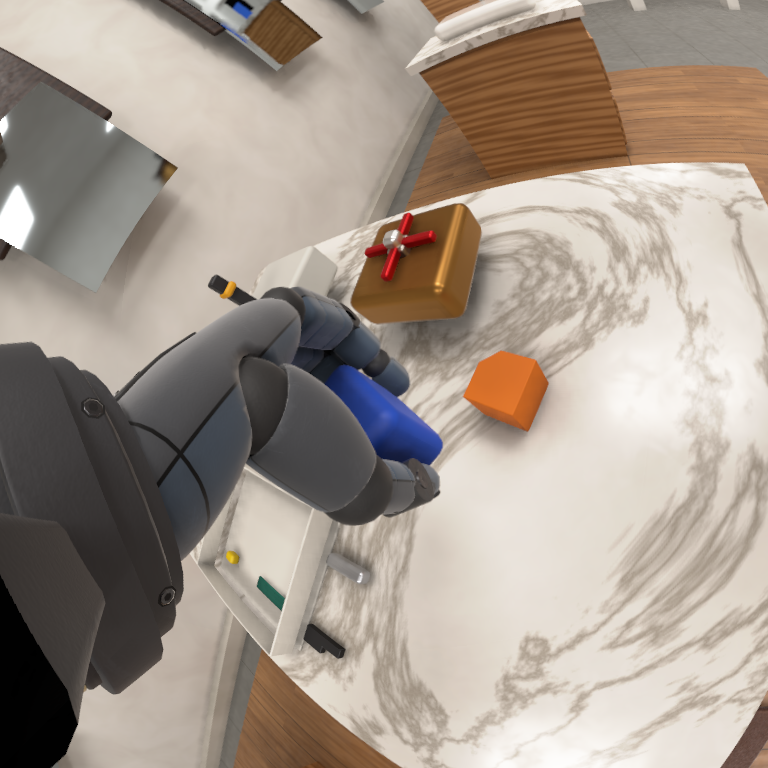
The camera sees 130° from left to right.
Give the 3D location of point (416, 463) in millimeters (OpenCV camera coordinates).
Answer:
(12, 29, 121)

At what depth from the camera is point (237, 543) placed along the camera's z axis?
427 mm

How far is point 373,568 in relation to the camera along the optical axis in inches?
11.29

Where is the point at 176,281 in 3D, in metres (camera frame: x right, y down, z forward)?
(-0.952, -0.470, 1.305)

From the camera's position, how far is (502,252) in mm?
334

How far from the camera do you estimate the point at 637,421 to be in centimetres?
19.7

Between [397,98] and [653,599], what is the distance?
3.493m

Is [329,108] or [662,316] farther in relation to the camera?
[329,108]

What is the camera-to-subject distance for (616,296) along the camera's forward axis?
237 millimetres

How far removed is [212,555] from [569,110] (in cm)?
198.5

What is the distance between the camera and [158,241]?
1.209m

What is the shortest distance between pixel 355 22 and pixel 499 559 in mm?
3827

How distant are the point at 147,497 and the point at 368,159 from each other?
268.1 centimetres

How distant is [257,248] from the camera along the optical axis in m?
1.601

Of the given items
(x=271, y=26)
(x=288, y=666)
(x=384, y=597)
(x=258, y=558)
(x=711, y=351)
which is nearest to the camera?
(x=711, y=351)

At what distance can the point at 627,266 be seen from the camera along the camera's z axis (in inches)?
9.31

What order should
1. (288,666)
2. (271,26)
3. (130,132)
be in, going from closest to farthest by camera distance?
1. (288,666)
2. (130,132)
3. (271,26)

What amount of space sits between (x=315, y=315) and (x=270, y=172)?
1.977 meters

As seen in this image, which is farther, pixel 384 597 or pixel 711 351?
pixel 384 597

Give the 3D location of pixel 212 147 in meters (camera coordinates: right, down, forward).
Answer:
(-0.894, -1.232, 1.306)

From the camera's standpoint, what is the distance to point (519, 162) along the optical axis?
57.21 inches

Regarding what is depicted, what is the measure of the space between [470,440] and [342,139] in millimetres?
2439
